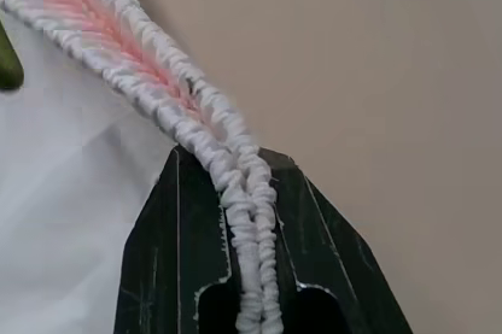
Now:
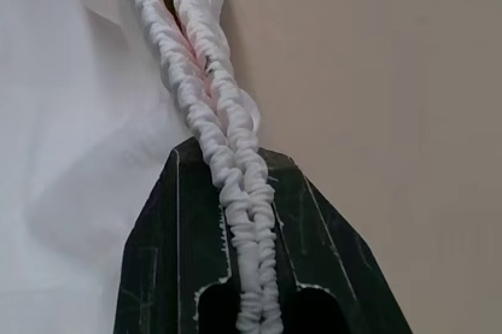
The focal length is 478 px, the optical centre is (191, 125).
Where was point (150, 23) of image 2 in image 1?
moved
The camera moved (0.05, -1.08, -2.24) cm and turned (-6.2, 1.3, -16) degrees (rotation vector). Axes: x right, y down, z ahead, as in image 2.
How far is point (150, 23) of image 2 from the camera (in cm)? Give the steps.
Same point in image 1: it moved, so can't triangulate
Depth: about 8.4 cm
